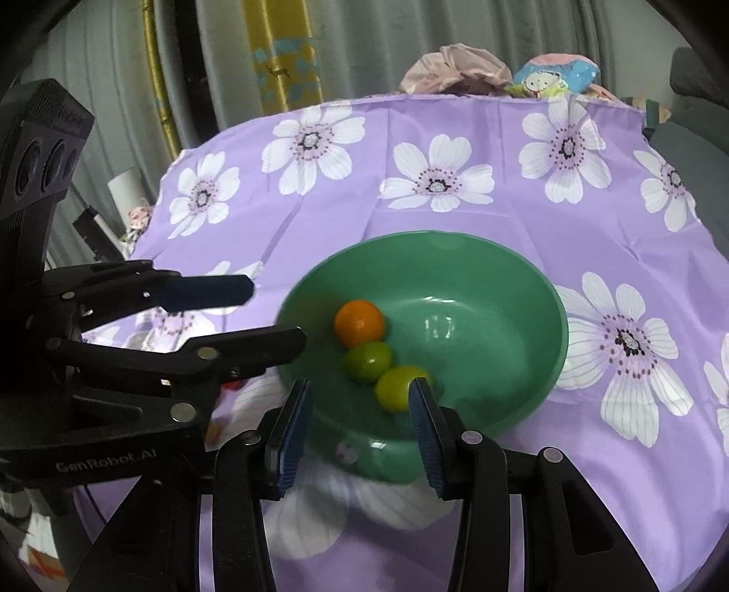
Q: Which of these is closer to the viewer: point (413, 215) or point (522, 450)?
A: Point (522, 450).
Q: Which of these is closer to the viewer: point (414, 496) or point (182, 112)?
A: Point (414, 496).
Q: Which of these is closer to the viewer: point (294, 140) or point (509, 379)?
A: Point (509, 379).
Q: How far off is point (520, 404) from whoever took this picture?
A: 168 mm.
Q: For the log: distance between point (413, 215) and point (522, 450)?
A: 381 mm.
Q: Say how far point (294, 140) is from point (182, 112).
A: 744 mm.
